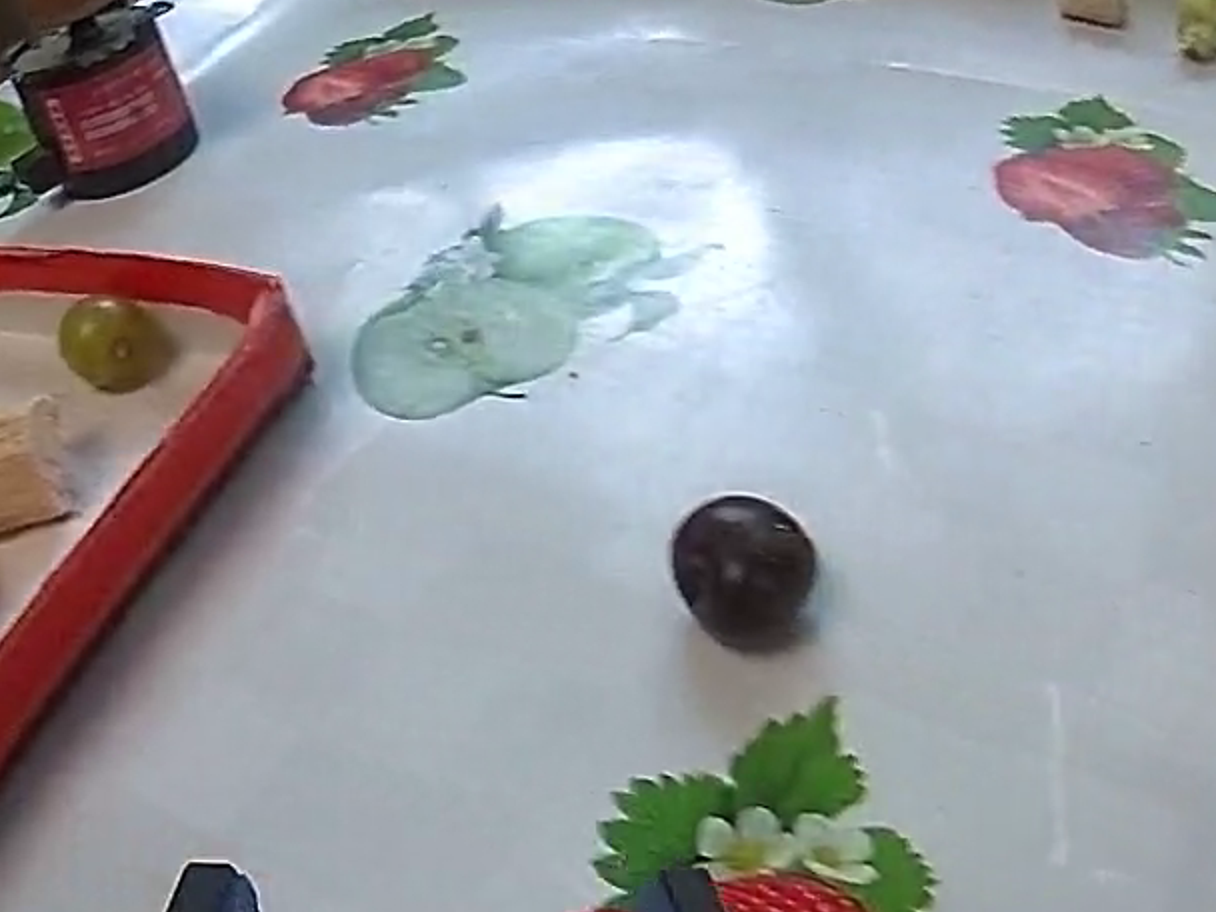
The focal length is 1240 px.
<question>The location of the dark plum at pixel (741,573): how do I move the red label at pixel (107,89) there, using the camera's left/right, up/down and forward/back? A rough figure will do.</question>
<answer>Right by 17 centimetres, down by 17 centimetres and back by 18 centimetres</answer>
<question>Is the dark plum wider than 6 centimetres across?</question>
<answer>Nope</answer>
